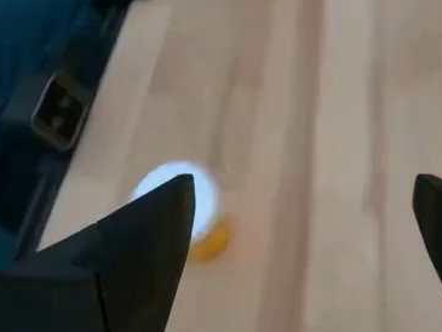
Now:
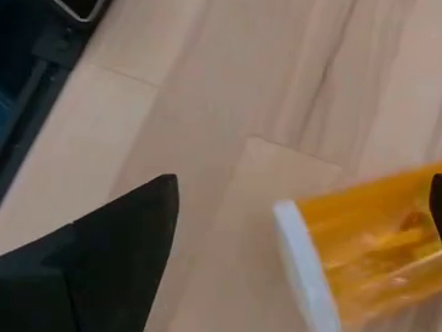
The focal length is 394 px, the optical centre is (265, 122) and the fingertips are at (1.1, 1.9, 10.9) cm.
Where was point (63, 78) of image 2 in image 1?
[58, 183]
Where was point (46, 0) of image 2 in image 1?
[45, 138]
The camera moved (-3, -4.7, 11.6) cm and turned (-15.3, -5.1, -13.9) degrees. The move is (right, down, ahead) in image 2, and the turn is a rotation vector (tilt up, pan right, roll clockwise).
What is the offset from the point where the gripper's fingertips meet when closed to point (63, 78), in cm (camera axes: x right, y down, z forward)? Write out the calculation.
Same point in image 1: (58, 183)
Lens distortion: small
With the camera's turn undone = (58, 183) rotated by (15.3, 5.1, 13.9) degrees = (103, 32)
Shift in y = 32 - 78 = -46 px
Pixels from centre = 32 - 122 = -90 px
Depth = (focal length * move down - pixels from centre * move ahead) / shift = (394 * (-4.7) - (-90) * 11.6) / (-46) = (-1851.8 - (-1044)) / (-46) = -807.8 / (-46) = 17.6 cm
Right of the camera = (x - centre x) * depth / focal length = (63 - 265) * 17.6 / 394 = -9.0 cm
Down from the camera = (y - centre y) * depth / focal length = (78 - 122) * 17.6 / 394 = -2.0 cm
Offset = (right, down, depth) - fingertips = (-9.0, -2.0, 17.6) - (1.1, 1.9, 10.9) = (-10.1, -3.9, 6.7) cm
Would the fingertips close on that exact spot? no
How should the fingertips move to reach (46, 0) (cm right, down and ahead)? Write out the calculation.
Same point in image 1: (45, 138)
Lens distortion: small
With the camera's turn undone = (45, 138) rotated by (15.3, 5.1, 13.9) degrees = (96, -16)
Shift in x = 96 - 46 = 50 px
Pixels from centre = 96 - 265 = -169 px
Depth = (focal length * move right - pixels from centre * move ahead) / shift = (394 * (-3) - (-169) * 11.6) / 50 = (-1182 - (-1960.4)) / 50 = 778.4 / 50 = 15.6 cm
Right of the camera = (x - centre x) * depth / focal length = (46 - 265) * 15.6 / 394 = -8.7 cm
Down from the camera = (y - centre y) * depth / focal length = (0 - 122) * 15.6 / 394 = -4.8 cm
Offset = (right, down, depth) - fingertips = (-8.7, -4.8, 15.6) - (1.1, 1.9, 10.9) = (-9.8, -6.7, 4.7) cm
Would the fingertips close on that exact spot? no
